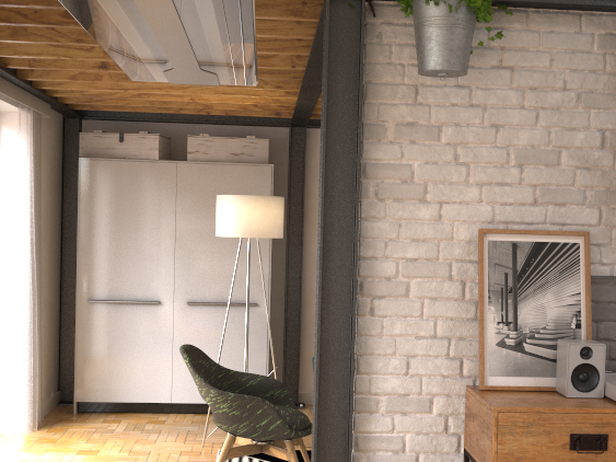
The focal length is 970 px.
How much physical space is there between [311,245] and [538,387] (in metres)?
4.94

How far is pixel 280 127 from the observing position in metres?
8.24

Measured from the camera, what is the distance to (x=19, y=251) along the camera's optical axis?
6546mm

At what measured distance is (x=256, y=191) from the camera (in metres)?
7.66

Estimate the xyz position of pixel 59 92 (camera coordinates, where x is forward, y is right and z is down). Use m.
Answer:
(6.87, -1.73, -0.96)

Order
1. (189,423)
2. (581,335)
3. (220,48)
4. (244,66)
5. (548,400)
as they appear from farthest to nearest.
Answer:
(189,423) → (581,335) → (548,400) → (244,66) → (220,48)

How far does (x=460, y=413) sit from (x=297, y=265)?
4685mm

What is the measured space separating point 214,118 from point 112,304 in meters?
1.76

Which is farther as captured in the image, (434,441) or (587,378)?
(434,441)

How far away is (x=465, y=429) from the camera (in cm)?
350

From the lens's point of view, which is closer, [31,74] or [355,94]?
[355,94]

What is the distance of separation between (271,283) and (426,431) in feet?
15.7

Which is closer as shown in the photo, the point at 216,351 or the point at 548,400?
the point at 548,400

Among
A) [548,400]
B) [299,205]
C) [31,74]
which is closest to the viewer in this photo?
[548,400]

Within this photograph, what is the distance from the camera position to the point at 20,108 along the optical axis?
6.54 m

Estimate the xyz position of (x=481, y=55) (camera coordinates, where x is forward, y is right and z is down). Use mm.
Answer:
(3544, 637, -642)

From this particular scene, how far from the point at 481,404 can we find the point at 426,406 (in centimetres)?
33

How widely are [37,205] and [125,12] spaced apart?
5826 mm

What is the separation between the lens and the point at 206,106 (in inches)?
288

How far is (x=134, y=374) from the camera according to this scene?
763cm

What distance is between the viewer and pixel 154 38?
1.59m

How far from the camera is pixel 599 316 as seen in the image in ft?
11.6

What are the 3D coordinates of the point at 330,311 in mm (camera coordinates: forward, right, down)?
(3487, 83, 290)
